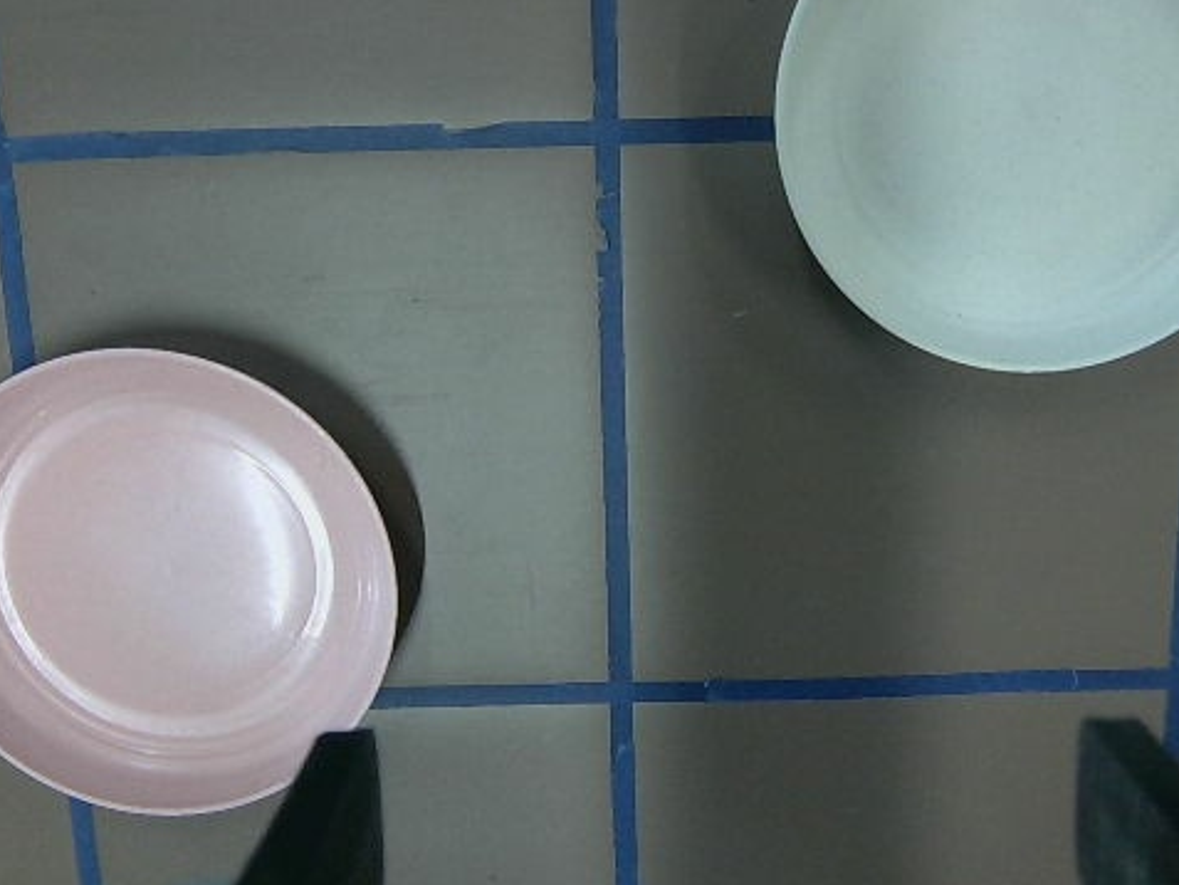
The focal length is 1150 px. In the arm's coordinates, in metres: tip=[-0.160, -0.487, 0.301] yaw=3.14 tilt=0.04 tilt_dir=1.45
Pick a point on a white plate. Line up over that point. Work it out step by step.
White plate: at (1046, 110)
Where the gripper would land: (671, 358)
Offset right in the image: about 0.147 m
Offset up in the image: about 0.096 m
Image right, in the arm's axes = (cos(yaw), sin(yaw)) = (cos(3.14), sin(3.14)) = (-1.000, 0.002)
Image up, in the arm's axes = (-sin(yaw), cos(yaw)) = (-0.002, -1.000)
Move = offset right * image right + offset up * image up = 0.147 * (-1.000, 0.002) + 0.096 * (-0.002, -1.000) = (-0.147, -0.096) m
Goal = tip + move = (-0.160, -0.487) + (-0.147, -0.096) = (-0.307, -0.583) m
Length of the move = sqrt((-0.147)^2 + (-0.096)^2) = 0.176 m
Lined up before the move (within 0.02 m)? 0.176 >= 0.02, so no
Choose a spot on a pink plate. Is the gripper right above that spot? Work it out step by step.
Pink plate: at (149, 567)
Where the gripper would land: (671, 358)
Offset right in the image: about -0.223 m
Offset up in the image: about -0.085 m
Image right, in the arm's axes = (cos(yaw), sin(yaw)) = (cos(3.14), sin(3.14)) = (-1.000, 0.002)
Image up, in the arm's axes = (-sin(yaw), cos(yaw)) = (-0.002, -1.000)
Move = offset right * image right + offset up * image up = -0.223 * (-1.000, 0.002) + (-0.085) * (-0.002, -1.000) = (0.223, 0.085) m
Goal = tip + move = (-0.160, -0.487) + (0.223, 0.085) = (0.063, -0.402) m
Length of the move = sqrt(0.223^2 + 0.085^2) = 0.239 m
Lined up (within 0.02 m)? 0.239 >= 0.02, so no
